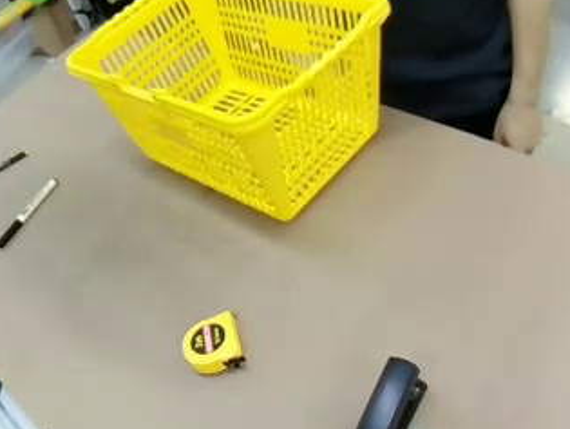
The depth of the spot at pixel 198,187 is eighty-six centimetres.
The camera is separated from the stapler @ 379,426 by fifty-two centimetres.
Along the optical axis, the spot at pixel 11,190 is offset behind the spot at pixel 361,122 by nineteen centimetres.
